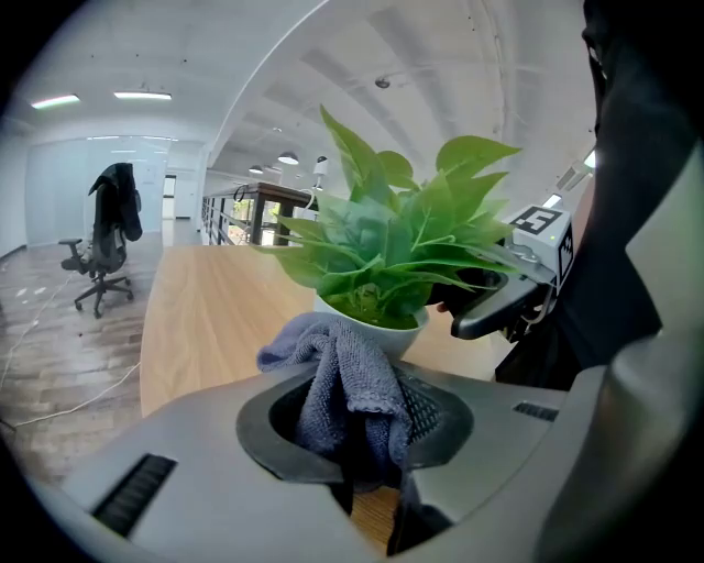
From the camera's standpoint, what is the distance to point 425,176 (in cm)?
519.8

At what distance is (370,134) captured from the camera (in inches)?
146.25

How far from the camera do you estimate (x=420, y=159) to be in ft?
14.458

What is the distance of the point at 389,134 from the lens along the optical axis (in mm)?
3556
